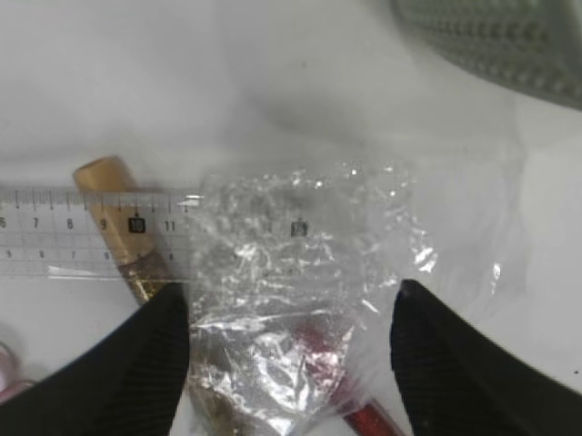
required lateral move for the red glue stick @ [364, 420]:
Right
Up/down (gripper camera) from the gripper axis to the red glue stick @ [364, 420]:
Down
